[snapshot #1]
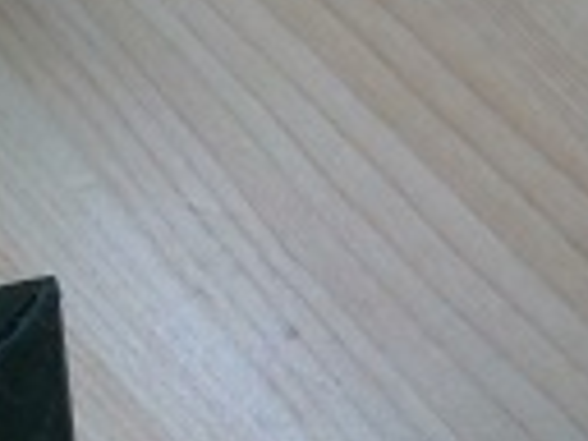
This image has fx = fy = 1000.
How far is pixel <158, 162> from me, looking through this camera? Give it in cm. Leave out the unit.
20.7

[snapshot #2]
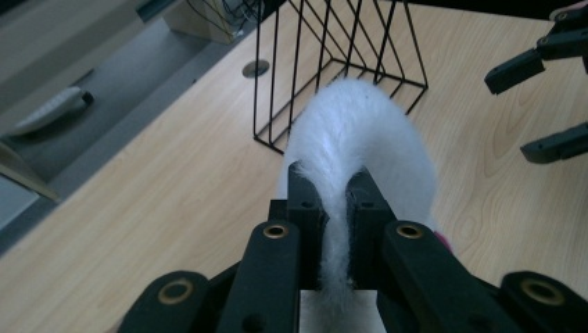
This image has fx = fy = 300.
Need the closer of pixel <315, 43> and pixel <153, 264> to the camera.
pixel <153, 264>

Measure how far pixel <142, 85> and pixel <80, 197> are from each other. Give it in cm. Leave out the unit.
137.7

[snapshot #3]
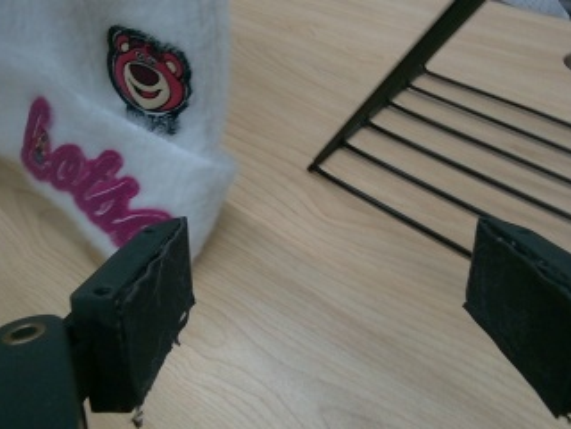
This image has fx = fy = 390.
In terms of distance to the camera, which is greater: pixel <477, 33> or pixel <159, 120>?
pixel <477, 33>

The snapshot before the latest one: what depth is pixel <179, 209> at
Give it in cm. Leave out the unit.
37.9

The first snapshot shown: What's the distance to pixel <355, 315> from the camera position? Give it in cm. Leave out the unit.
18.7

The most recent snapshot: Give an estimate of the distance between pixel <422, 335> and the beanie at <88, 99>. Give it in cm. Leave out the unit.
20.0

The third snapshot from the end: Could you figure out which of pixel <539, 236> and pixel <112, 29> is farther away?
pixel <112, 29>

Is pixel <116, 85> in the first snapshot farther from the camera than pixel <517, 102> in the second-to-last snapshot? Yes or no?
No

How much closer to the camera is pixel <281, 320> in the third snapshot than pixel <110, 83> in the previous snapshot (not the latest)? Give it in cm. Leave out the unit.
150.2

